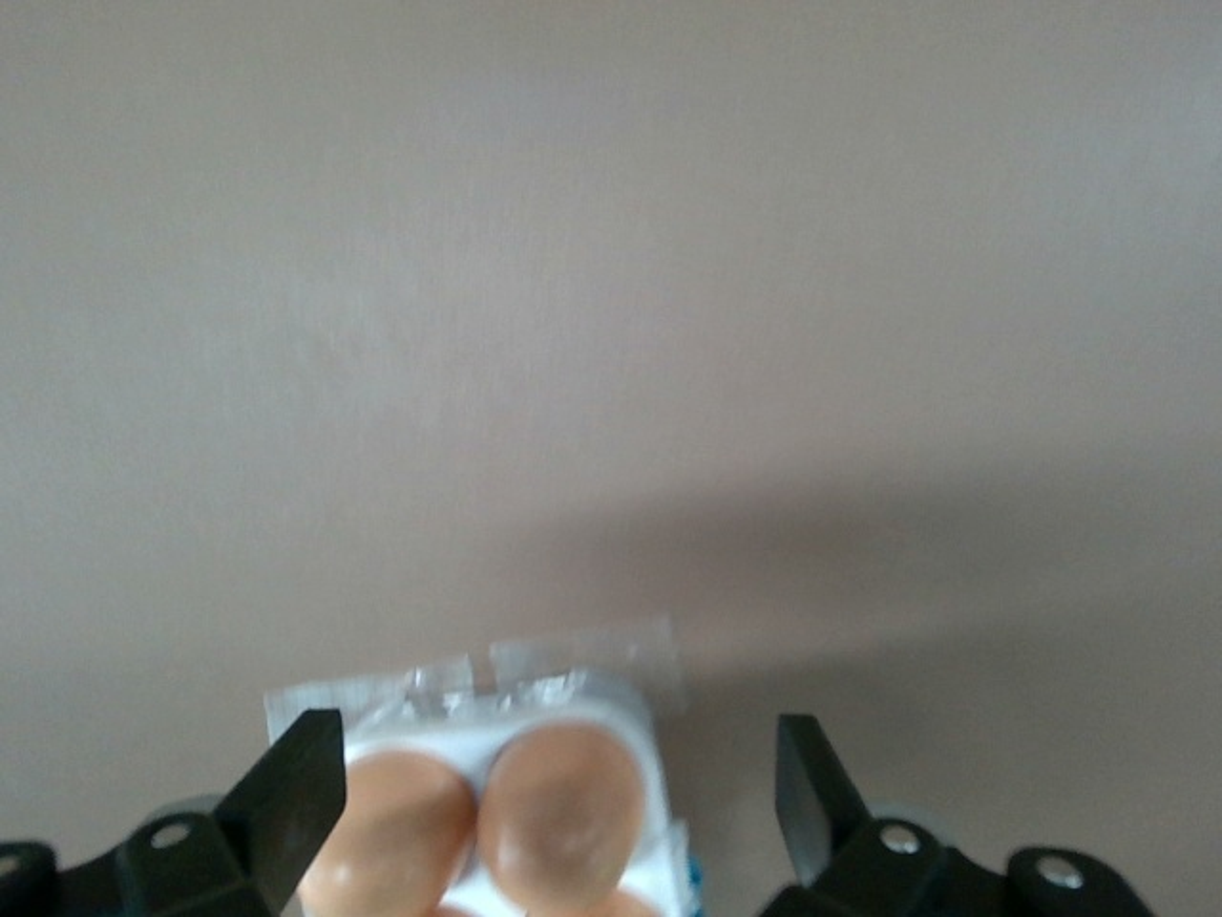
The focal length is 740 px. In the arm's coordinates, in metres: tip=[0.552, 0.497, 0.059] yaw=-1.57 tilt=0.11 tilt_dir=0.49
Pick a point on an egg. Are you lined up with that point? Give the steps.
Egg: pixel (562, 807)
Spot straight below the gripper: (590, 649)
Gap right in the picture ≈ -0.003 m
Gap up in the picture ≈ -0.024 m
Picture right, in the arm's axes = (cos(yaw), sin(yaw)) = (cos(-1.57), sin(-1.57)) = (0.001, -1.000)
Picture up, in the arm's axes = (-sin(yaw), cos(yaw)) = (1.000, 0.001)
Move = gap right × picture right + gap up × picture up = -0.003 × (0.001, -1.000) + (-0.024) × (1.000, 0.001) = (-0.024, 0.003) m
Target = tip + move = (0.552, 0.497) + (-0.024, 0.003) = (0.528, 0.500) m
Distance to move = √((-0.024)² + 0.003²) = 0.024 m
Lined up (within 0.02 m)? 0.024 ≥ 0.02, so no
